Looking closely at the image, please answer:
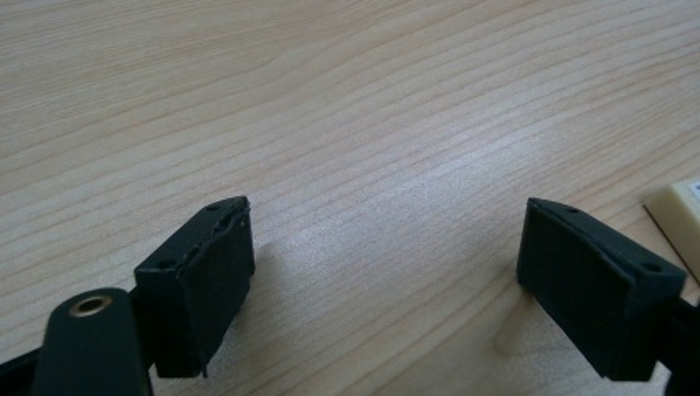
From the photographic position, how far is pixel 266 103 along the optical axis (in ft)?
0.438

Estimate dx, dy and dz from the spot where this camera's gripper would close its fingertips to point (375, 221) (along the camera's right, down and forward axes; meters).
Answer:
(-0.002, 0.000, -0.003)

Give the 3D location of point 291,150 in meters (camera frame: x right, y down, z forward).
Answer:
(-0.020, -0.016, 0.123)

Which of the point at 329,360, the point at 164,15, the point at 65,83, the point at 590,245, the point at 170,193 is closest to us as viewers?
the point at 590,245

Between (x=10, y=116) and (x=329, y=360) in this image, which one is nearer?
(x=329, y=360)

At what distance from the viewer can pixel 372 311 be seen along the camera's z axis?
9.7cm

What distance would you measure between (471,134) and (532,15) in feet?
0.256

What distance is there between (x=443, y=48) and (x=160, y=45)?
0.118m

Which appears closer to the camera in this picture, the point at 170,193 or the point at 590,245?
the point at 590,245

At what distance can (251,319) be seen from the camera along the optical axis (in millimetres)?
96

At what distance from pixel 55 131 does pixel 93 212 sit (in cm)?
4.1

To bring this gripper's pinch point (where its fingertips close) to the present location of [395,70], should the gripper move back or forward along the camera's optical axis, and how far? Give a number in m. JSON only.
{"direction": "forward", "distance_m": 0.029}

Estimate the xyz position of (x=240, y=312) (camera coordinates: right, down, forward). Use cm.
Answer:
(-3.0, 3.1, 9.7)

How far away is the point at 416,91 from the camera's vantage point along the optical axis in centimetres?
13.7

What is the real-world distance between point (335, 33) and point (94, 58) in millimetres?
100

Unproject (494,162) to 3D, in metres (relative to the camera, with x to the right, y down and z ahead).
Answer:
(0.049, -0.012, 0.121)

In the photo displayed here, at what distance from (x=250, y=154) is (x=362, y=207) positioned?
0.043 meters

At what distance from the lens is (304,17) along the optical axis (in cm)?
15.8

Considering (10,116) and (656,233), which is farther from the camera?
(10,116)

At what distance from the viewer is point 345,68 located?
0.143 metres

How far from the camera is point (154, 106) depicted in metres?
0.133

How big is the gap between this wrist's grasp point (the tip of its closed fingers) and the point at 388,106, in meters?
0.046

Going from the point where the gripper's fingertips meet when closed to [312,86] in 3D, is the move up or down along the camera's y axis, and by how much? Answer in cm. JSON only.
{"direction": "up", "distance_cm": 5.0}

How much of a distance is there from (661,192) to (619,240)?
5.5cm

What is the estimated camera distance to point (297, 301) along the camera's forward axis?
0.098 meters

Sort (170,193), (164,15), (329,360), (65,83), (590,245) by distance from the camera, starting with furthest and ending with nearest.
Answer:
(164,15)
(65,83)
(170,193)
(329,360)
(590,245)

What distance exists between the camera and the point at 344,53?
14.7cm
